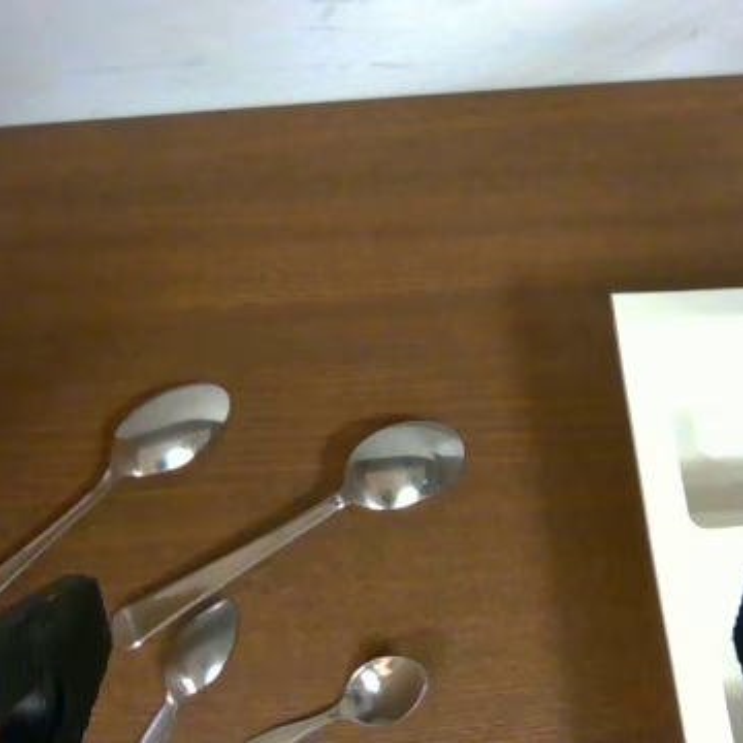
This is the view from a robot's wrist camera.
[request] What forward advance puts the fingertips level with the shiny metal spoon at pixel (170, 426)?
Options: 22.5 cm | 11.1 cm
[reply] 22.5 cm
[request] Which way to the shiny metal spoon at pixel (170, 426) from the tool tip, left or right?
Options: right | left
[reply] left
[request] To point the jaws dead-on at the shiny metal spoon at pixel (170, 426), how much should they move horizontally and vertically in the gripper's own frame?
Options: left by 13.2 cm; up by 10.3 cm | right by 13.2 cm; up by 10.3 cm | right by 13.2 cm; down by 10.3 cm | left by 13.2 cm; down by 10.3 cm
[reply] left by 13.2 cm; down by 10.3 cm
